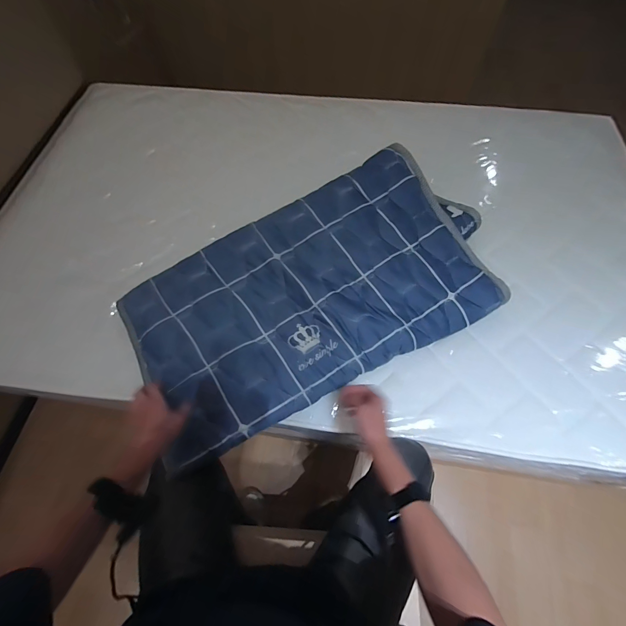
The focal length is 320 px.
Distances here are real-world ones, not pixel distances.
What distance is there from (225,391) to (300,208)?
1.621 ft

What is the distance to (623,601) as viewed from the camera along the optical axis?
0.98 metres

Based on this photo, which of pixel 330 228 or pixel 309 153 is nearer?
pixel 330 228

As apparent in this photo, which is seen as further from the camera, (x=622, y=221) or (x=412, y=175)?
(x=622, y=221)

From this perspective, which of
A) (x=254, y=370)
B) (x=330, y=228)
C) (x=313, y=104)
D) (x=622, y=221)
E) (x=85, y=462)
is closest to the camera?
(x=254, y=370)

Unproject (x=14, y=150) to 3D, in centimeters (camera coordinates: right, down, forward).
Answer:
(-110.3, -60.0, 118.1)

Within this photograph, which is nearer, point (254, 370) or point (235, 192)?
point (254, 370)

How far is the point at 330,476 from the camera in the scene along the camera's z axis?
4.087 ft

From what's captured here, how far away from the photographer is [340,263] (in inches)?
31.47

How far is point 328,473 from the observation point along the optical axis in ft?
4.07

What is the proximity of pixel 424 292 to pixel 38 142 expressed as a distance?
157.5 centimetres

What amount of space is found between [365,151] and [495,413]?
95.1 centimetres

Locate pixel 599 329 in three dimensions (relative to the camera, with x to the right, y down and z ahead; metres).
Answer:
(0.726, 0.042, 0.820)

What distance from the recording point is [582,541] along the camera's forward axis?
41.21 inches

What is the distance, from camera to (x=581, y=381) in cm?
77.5

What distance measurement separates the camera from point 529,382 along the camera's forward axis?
77.6 cm

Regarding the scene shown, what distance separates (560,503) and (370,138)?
4.689 feet

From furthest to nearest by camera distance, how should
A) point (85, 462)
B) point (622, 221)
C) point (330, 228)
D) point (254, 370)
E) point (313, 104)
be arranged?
point (85, 462) > point (313, 104) > point (622, 221) > point (330, 228) > point (254, 370)

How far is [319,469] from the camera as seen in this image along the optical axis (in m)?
1.22

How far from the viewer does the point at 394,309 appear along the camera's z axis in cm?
76.5

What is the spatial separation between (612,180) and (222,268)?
1223mm

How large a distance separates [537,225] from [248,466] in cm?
121.5

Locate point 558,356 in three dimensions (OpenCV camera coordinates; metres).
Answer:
(0.607, 0.108, 0.800)
